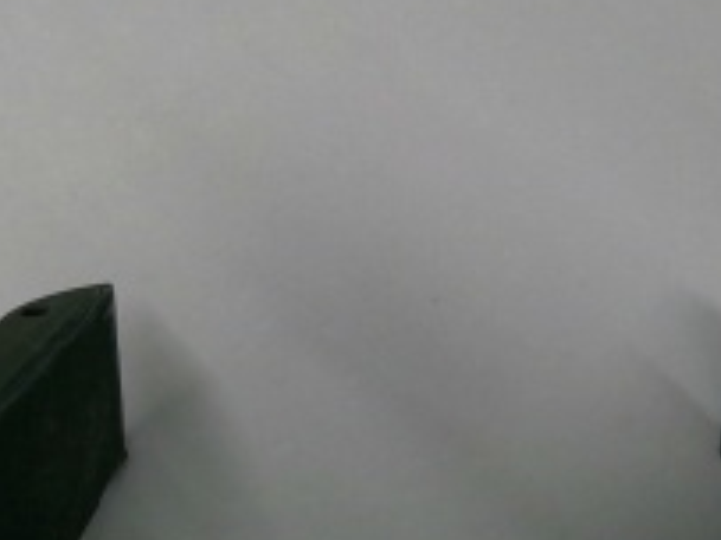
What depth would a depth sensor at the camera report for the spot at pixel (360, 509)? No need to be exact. 4 inches
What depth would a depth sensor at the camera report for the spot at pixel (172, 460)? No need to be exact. 4 inches
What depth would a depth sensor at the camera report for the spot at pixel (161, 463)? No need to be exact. 4 inches
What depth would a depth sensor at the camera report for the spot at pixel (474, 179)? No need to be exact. 5 inches
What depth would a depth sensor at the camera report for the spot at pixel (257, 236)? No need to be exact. 5 inches
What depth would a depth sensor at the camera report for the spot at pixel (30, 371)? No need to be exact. 3 inches
